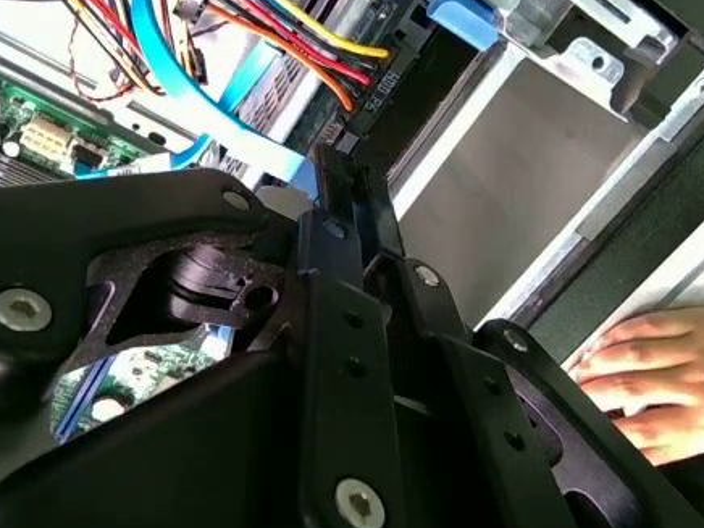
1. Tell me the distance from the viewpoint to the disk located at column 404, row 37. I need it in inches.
It's roughly 6.2in from the lens.
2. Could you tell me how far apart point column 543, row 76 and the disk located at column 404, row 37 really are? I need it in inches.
Looks like 4.6in.
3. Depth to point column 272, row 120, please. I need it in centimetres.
That's 18.3cm.
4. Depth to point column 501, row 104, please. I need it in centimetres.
Estimated at 27.9cm.
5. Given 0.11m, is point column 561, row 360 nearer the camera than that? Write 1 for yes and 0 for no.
0
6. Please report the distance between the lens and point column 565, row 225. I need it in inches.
Its depth is about 7.0in.
